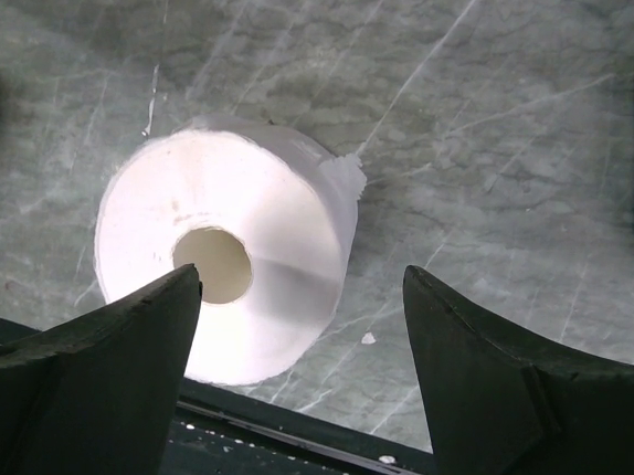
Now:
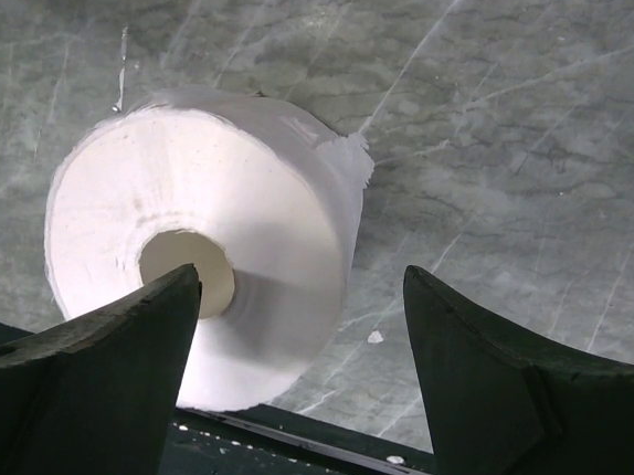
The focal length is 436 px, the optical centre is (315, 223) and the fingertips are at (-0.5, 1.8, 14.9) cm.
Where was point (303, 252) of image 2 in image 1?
[309, 246]
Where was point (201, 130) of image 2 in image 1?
[230, 148]
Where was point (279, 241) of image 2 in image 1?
[290, 238]
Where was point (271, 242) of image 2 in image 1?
[282, 239]
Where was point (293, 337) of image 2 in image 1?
[298, 322]
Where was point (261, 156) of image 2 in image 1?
[277, 168]
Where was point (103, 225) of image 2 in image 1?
[145, 224]
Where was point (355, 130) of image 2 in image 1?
[351, 152]
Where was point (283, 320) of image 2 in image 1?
[290, 305]
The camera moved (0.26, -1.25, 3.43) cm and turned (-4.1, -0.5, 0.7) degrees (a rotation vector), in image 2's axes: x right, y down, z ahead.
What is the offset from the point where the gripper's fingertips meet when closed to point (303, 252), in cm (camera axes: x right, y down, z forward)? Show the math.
Same point in image 1: (309, 246)
Lens distortion: small
Corrected for the turn = (309, 246) rotated by (4.1, 0.5, -0.7) degrees = (313, 215)
Parallax in y = 215 - 252 = -37 px
Pixels from centre = 215 - 223 = -8 px
Depth = (focal length * move down - pixels from centre * move ahead) / parallax = (436 * (-1.25) - (-8) * 3.43) / (-37) = (-545 - (-27.44)) / (-37) = -517.56 / (-37) = 14.0 cm
Right of the camera = (x - centre x) * depth / focal length = (303 - 315) * 14.0 / 436 = -0.4 cm
Down from the camera = (y - centre y) * depth / focal length = (252 - 223) * 14.0 / 436 = 0.9 cm
From the fingertips = (right, down, depth) - fingertips = (-0.4, 0.9, 14.0) - (-0.5, 1.8, 14.9) = (0.1, -0.9, -0.9) cm
Is that point where the fingertips would close? maybe
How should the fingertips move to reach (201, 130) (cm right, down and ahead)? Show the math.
Same point in image 1: (230, 148)
Lens distortion: small
Corrected for the turn = (230, 148) rotated by (4.1, 0.5, -0.7) degrees = (232, 117)
Parallax in x = 232 - 201 = 31 px
Pixels from centre = 232 - 315 = -83 px
Depth = (focal length * move right - pixels from centre * move ahead) / parallax = (436 * 0.26 - (-83) * 3.43) / 31 = (113.36 - (-284.69)) / 31 = 398.05 / 31 = 12.8 cm
Right of the camera = (x - centre x) * depth / focal length = (201 - 315) * 12.8 / 436 = -3.3 cm
Down from the camera = (y - centre y) * depth / focal length = (130 - 223) * 12.8 / 436 = -2.7 cm
From the fingertips = (right, down, depth) - fingertips = (-3.3, -2.7, 12.8) - (-0.5, 1.8, 14.9) = (-2.8, -4.5, -2.1) cm
Is that point where the fingertips would close? no
